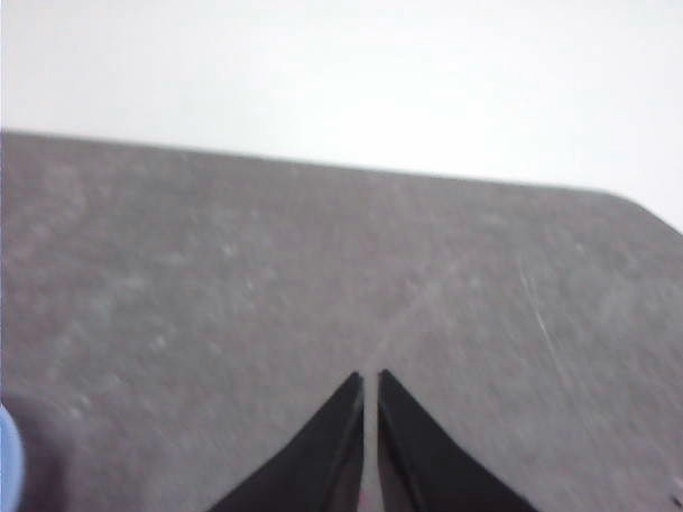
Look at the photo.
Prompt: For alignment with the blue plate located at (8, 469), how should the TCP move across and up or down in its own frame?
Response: left: 155 mm and down: 87 mm

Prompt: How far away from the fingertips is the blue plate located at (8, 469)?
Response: 190 mm

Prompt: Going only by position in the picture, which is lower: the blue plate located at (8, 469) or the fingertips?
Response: the blue plate located at (8, 469)

